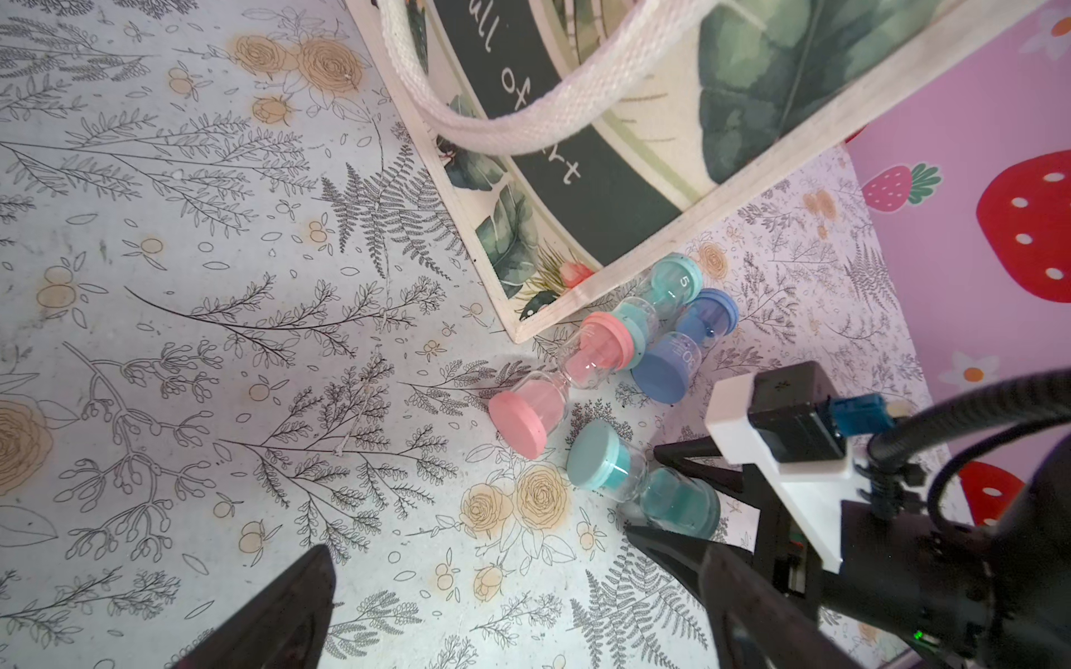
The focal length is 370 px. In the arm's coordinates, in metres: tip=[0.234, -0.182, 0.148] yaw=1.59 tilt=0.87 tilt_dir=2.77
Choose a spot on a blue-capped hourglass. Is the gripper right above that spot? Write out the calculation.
Blue-capped hourglass: at (684, 353)
Where the gripper would land: (422, 513)
Offset right in the image ~ 0.174 m
Offset up in the image ~ 0.100 m
Image right, in the arm's axes = (cos(yaw), sin(yaw)) = (cos(1.59), sin(1.59)) = (-0.019, 1.000)
Image up, in the arm's axes = (-sin(yaw), cos(yaw)) = (-1.000, -0.019)
Move = offset right * image right + offset up * image up = 0.174 * (-0.019, 1.000) + 0.100 * (-1.000, -0.019) = (-0.103, 0.172) m
New position = tip + move = (0.234, -0.182) + (-0.103, 0.172) = (0.131, -0.010) m
Distance to move = sqrt((-0.103)**2 + 0.172**2) = 0.200 m
Lined up (within 0.02 m)? 0.200 >= 0.02, so no
